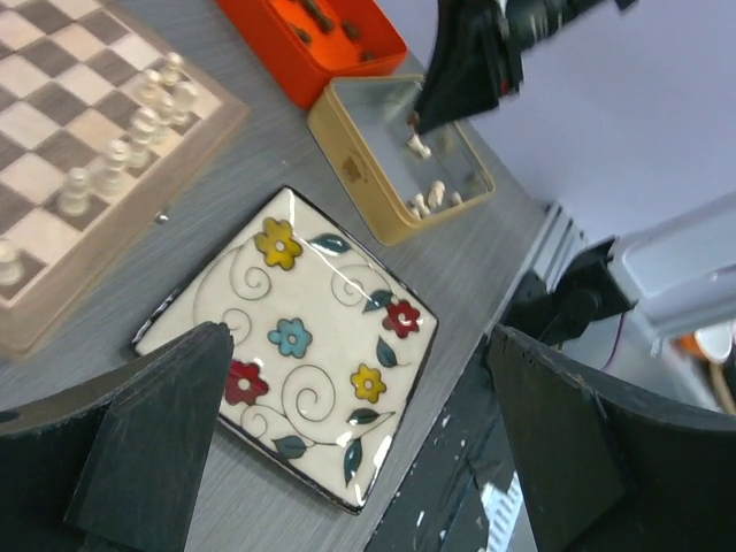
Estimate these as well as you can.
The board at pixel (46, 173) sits 28.1 centimetres from the gripper's fingertips.
